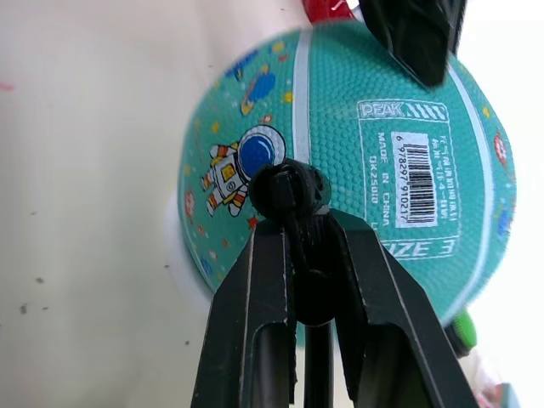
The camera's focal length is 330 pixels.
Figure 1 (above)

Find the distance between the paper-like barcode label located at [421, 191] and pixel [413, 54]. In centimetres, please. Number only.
5.2
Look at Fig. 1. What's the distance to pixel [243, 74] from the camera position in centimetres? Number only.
13.3
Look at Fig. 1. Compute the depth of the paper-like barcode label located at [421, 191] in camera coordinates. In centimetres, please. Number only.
10.8
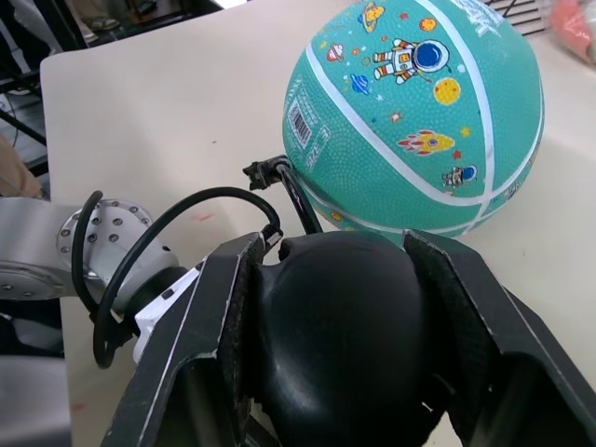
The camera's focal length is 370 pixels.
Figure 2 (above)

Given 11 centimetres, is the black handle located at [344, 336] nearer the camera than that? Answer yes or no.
yes
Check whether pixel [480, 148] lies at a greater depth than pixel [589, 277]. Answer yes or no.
no
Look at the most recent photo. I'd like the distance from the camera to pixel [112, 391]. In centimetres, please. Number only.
23.6
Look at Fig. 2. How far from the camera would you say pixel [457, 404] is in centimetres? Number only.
6.6
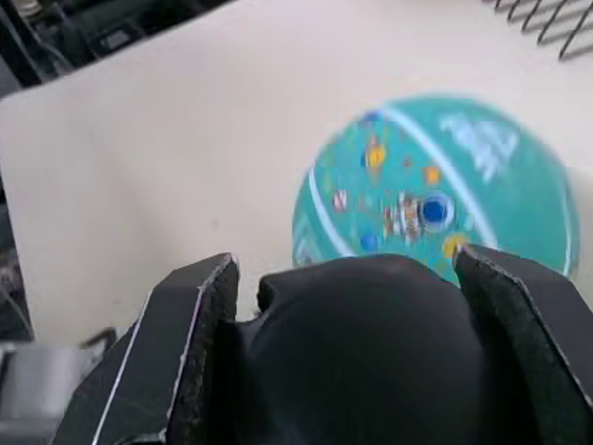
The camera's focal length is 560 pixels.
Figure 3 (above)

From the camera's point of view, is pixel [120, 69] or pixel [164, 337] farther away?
pixel [120, 69]
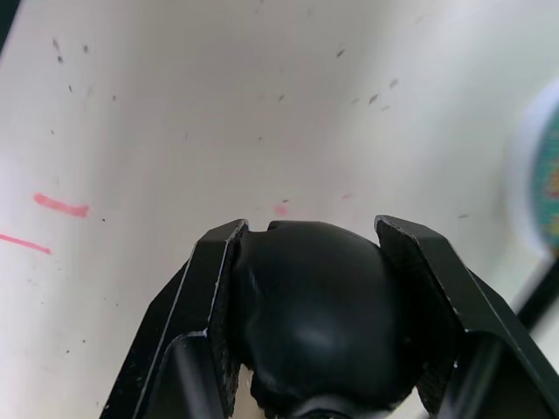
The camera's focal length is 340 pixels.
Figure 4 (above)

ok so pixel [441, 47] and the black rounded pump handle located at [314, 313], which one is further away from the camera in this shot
pixel [441, 47]
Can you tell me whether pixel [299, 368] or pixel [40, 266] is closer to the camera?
pixel [299, 368]
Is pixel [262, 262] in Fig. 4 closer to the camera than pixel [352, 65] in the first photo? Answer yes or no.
yes
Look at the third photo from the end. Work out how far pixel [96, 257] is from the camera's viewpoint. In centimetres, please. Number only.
20.9
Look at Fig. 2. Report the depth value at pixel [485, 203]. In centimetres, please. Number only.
19.7
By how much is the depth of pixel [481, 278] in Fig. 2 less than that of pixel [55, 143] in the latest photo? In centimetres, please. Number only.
6.8
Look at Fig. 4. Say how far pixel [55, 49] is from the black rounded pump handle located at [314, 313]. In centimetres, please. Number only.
13.8
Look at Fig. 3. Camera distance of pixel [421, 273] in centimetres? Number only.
8.5
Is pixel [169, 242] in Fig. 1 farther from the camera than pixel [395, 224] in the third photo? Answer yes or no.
no
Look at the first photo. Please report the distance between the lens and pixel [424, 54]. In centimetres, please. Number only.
12.0
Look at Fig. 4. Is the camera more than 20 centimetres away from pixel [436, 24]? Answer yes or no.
no
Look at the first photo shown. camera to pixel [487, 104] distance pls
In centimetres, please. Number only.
13.2
